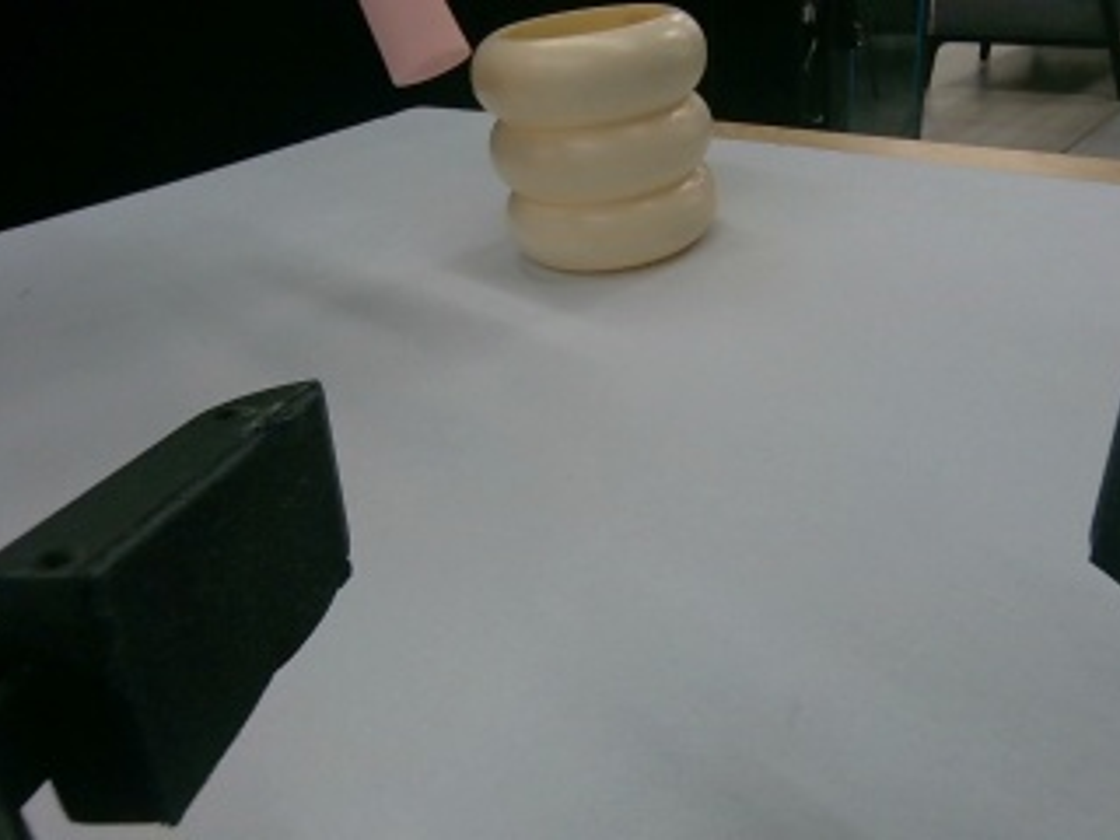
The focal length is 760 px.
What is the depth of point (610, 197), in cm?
33.0
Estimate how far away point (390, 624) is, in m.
0.191
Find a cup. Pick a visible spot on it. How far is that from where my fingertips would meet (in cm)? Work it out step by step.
Where the fingertips would meet: pixel (724, 464), depth ~ 11.2 cm
Cup: pixel (600, 145), depth ~ 31.6 cm
Ahead = object depth - fingertip depth = 31.6 - 11.2 = 20.4 cm
Right of the fingertips ~ -3.5 cm
Down from the fingertips ~ -12.1 cm
Total distance = sqrt(ahead**2 + right**2 + down**2) = sqrt(20.4**2 + (-3.5)**2 + (-12.1)**2) = 24.0 cm
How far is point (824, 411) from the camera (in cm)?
24.4
